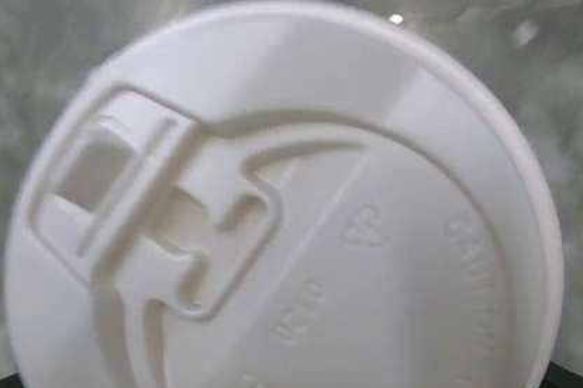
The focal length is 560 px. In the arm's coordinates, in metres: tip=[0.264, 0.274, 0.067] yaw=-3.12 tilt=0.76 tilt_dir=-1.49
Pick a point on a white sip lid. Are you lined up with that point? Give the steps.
White sip lid: at (283, 273)
Spot straight below the gripper: (304, 335)
Error right in the picture: about 0.006 m (measured parallel to the ground, though from here the point appears left of the landing spot)
Error up in the picture: about 0.026 m
Picture right, in the arm's axes = (cos(yaw), sin(yaw)) = (cos(-3.12), sin(-3.12)) = (-1.000, -0.022)
Picture up, in the arm's axes = (-sin(yaw), cos(yaw)) = (0.022, -1.000)
Move = error right * picture right + error up * picture up = 0.006 * (-1.000, -0.022) + 0.026 * (0.022, -1.000) = (-0.005, -0.026) m
Goal = tip + move = (0.264, 0.274) + (-0.005, -0.026) = (0.259, 0.248) m
Distance to move = sqrt((-0.005)^2 + (-0.026)^2) = 0.026 m
Lined up (within 0.02 m)? 0.026 >= 0.02, so no
